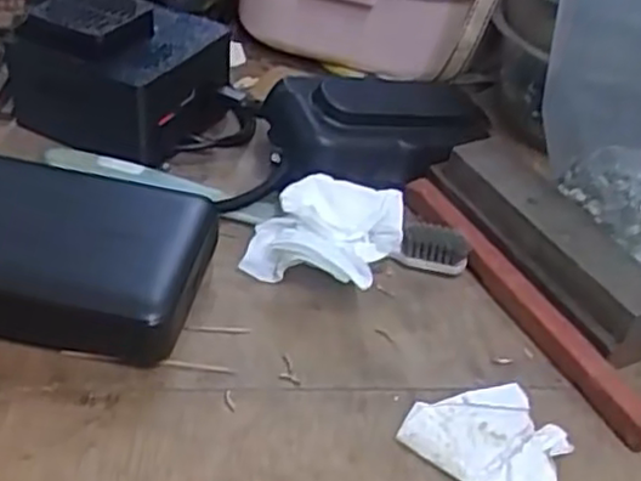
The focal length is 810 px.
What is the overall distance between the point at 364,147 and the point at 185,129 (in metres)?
0.084

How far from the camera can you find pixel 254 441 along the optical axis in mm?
262

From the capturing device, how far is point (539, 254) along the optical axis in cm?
31.7

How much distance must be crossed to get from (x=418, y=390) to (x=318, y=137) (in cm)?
11.5

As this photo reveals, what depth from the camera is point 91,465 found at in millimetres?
249

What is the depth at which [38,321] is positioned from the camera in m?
0.276

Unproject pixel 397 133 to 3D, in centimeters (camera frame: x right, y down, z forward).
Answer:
(3.4, -4.7, 35.4)

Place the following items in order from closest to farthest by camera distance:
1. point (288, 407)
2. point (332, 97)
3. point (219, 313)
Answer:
point (288, 407), point (219, 313), point (332, 97)

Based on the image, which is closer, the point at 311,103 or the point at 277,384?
the point at 277,384

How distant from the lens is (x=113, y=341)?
27.4cm

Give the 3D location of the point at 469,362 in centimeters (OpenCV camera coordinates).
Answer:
(5.4, 4.5, 29.5)

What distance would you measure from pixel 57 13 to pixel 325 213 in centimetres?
14.5

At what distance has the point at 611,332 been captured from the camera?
29.1 cm

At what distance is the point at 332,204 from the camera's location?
0.326 meters

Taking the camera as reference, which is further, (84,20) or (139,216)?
(84,20)

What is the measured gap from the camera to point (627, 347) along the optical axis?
291 millimetres

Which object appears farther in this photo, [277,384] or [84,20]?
[84,20]

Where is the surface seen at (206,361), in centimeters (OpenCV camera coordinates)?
(-4.0, 4.3, 28.7)

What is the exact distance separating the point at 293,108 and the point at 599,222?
0.450 feet

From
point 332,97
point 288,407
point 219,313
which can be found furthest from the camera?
point 332,97

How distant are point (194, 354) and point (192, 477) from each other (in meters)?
0.050

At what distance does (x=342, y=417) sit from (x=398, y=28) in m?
0.227

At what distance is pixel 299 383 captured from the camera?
281mm
